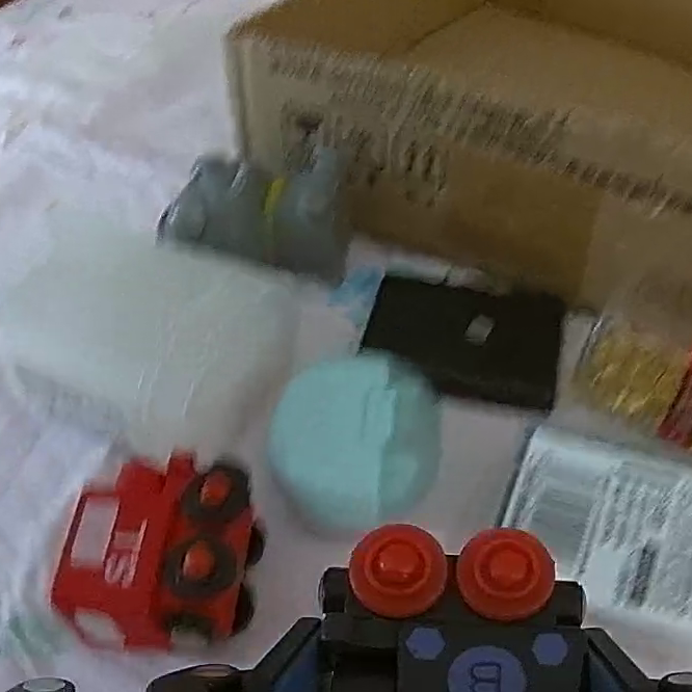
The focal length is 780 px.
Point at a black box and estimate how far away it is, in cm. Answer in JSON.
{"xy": [470, 342], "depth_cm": 26.0}
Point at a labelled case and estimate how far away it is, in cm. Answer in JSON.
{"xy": [667, 550], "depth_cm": 20.5}
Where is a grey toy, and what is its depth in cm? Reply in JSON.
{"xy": [262, 217], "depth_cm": 25.8}
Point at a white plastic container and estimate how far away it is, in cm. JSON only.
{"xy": [137, 331], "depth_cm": 20.9}
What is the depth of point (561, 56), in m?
0.390
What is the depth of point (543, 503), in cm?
21.4
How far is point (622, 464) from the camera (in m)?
0.216
